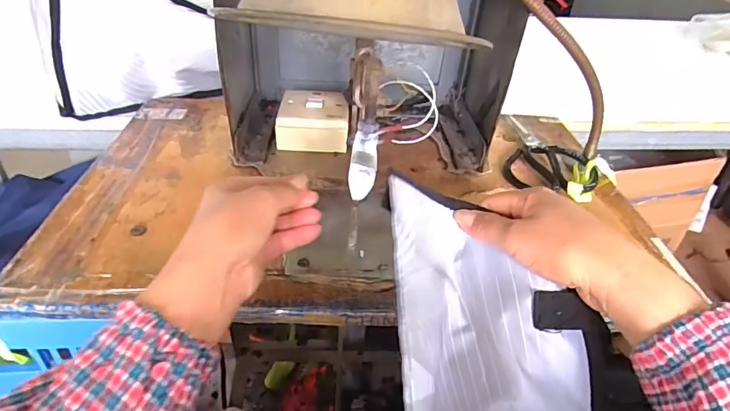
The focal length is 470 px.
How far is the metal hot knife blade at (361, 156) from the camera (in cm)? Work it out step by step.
Endpoints: (369, 121), (358, 201)
Physical size ~ 6.5 cm
Size in the image = sqrt((369 - 358)**2 + (201 - 121)**2) = 81 px
Distance = focal length * physical size / size in the image = 470 * 6.5 / 81 = 37.7 cm
